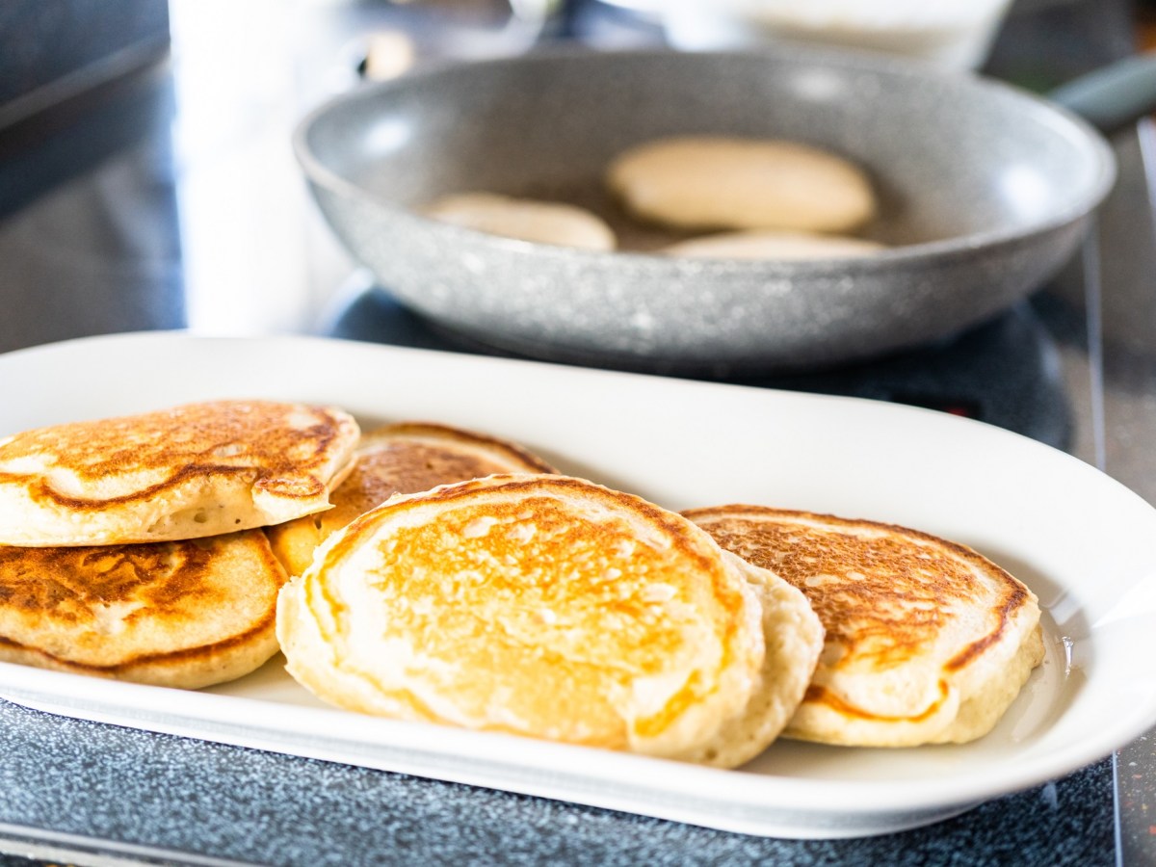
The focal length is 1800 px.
Distance of the pancake @ (550, 623) relative to point (718, 698)? Round it. Tell me briefly.
=> Somewhere around 4 cm.
Distance of point (418, 685) relative to point (163, 538)? Round it. Tell me briefly.
=> Somewhere around 8 cm.
How far into the scene is the pancake @ (550, 623), counting from the camera? Round it. Tell me briefly.
=> The pancake @ (550, 623) sits about 39 cm away.
Find the distance between point (163, 538) and the camera. Round it. Tell me briefly.
=> The depth is 42 cm.
I'd like the distance from the camera to point (418, 685). Round it. Tell me briefly.
=> 39 cm or so.
camera to point (718, 698) distance pls
Round it. Tell me briefly.
=> I'd estimate 38 cm.
